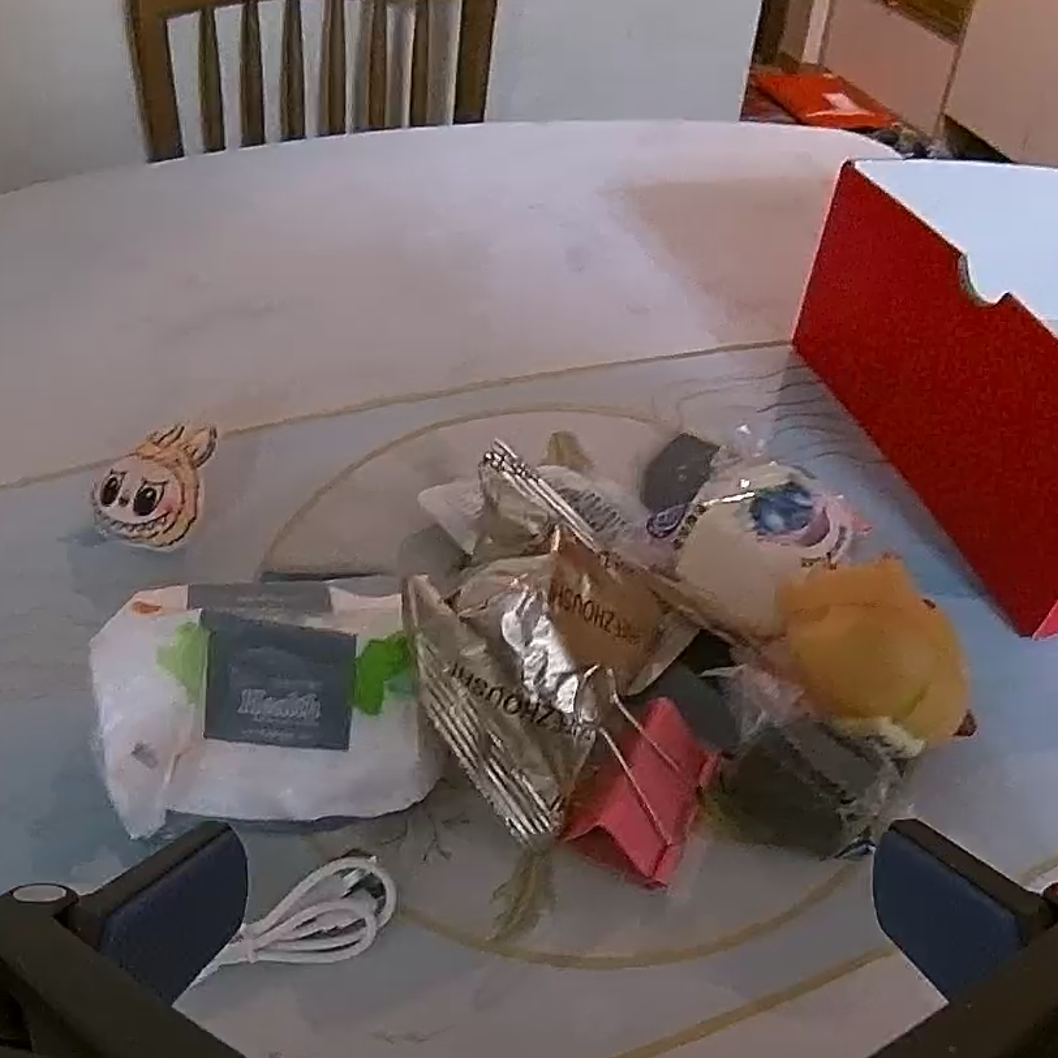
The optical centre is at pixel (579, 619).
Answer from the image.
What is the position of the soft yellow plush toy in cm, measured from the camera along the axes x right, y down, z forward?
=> (9.3, 1.5, 27.8)
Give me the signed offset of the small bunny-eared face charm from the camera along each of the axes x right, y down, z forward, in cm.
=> (-15.0, -3.5, 33.8)
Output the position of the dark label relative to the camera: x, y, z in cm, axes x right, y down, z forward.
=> (-8.9, 3.3, 27.9)
